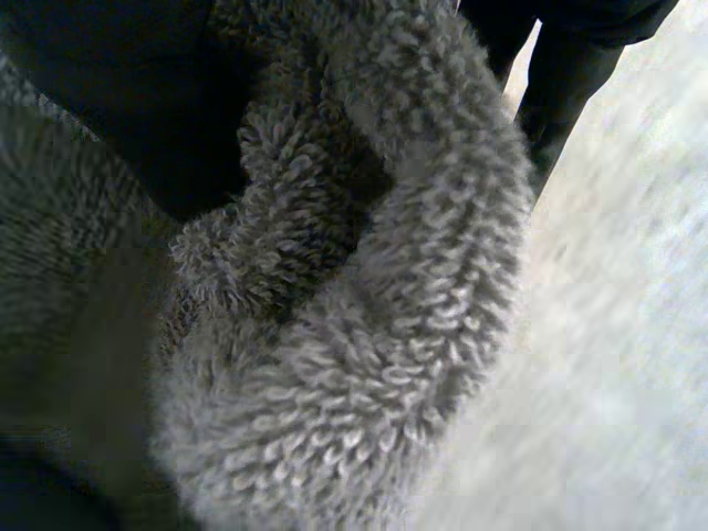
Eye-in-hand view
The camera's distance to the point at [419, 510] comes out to 0.489m.
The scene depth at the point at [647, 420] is 0.498m.
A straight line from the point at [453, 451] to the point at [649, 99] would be 0.461m long.
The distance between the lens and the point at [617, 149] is 0.493m.
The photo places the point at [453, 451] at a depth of 0.491m.
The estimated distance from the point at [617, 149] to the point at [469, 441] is 0.373m.
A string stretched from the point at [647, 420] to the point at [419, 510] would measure 0.282m.
